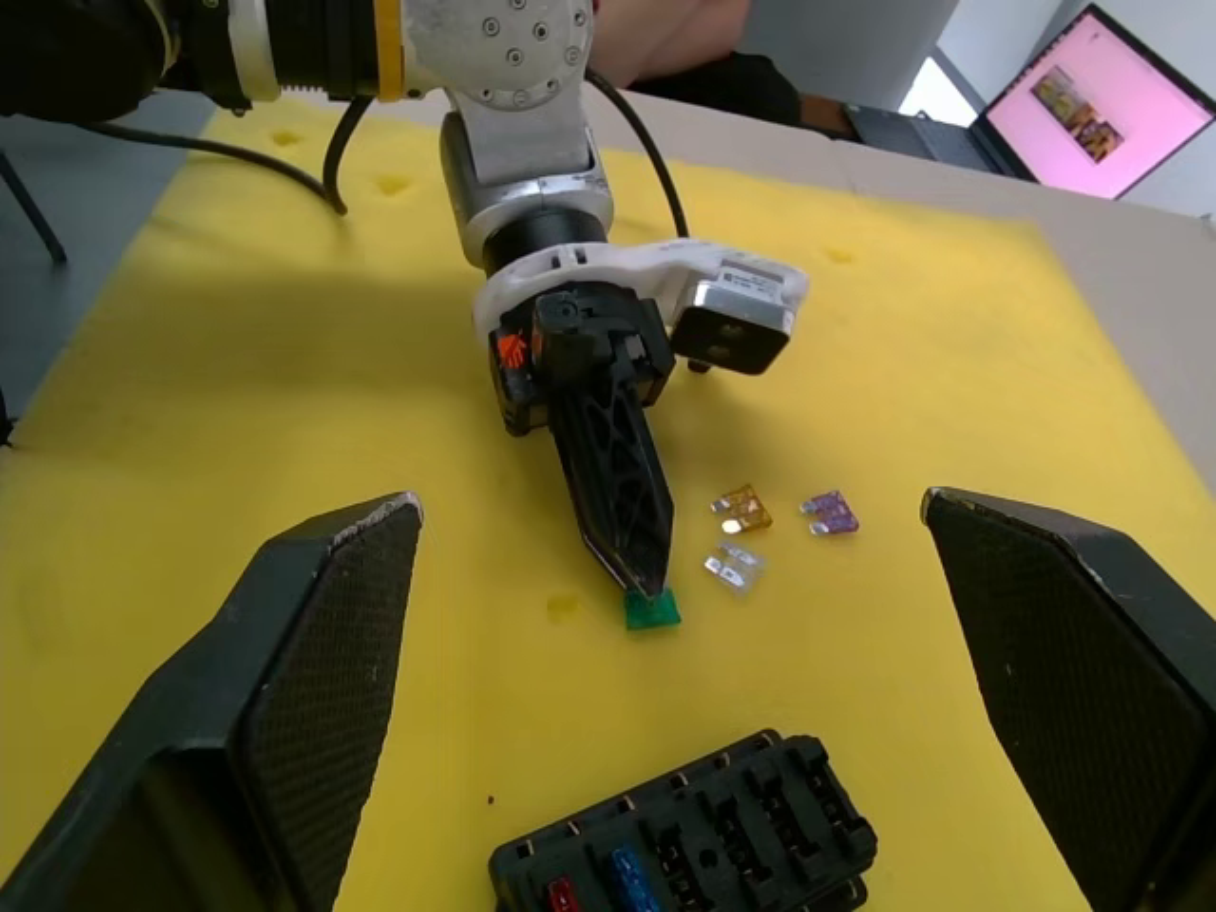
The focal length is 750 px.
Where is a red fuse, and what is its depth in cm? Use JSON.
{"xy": [559, 884], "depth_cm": 17.3}
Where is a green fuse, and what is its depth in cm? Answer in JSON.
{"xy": [648, 612], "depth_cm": 24.9}
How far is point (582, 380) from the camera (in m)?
0.250
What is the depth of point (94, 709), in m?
0.197
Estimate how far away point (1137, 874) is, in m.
0.065
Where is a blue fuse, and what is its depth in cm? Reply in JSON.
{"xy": [627, 878], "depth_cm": 17.3}
